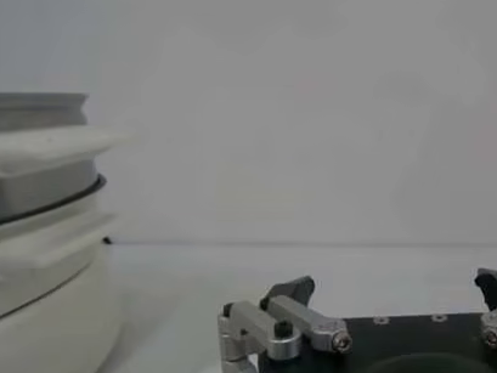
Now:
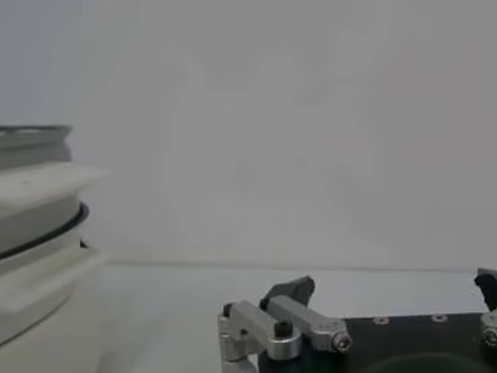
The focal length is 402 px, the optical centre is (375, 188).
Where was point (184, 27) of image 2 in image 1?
[192, 3]
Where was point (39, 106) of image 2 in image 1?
[48, 86]
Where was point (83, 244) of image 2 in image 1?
[101, 212]
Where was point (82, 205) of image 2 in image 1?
[99, 176]
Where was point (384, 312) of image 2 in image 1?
[399, 284]
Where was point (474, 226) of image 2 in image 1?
[486, 201]
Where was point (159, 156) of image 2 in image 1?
[169, 134]
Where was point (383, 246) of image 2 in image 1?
[394, 222]
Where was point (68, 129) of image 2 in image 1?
[84, 96]
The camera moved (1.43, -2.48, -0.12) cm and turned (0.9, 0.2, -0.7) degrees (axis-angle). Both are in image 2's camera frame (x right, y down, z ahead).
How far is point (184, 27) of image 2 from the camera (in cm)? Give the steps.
In image 1: (192, 3)
Lens distortion: small
Corrected for the turn = (192, 3) rotated by (-0.9, -0.2, 0.7) degrees = (194, 8)
Parallax in y = 8 - 27 = -19 px
Pixels from centre = 8 - 188 = -180 px
Depth = (focal length * move down - pixels from centre * move ahead) / parallax = (402 * (-2.48) - (-180) * (-0.12)) / (-19) = (-996.96 - 21.6) / (-19) = -1018.56 / (-19) = 53.6 cm
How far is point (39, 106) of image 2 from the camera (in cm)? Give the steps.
In image 1: (48, 86)
Lens distortion: too large to triangulate
Depth: about 57.1 cm
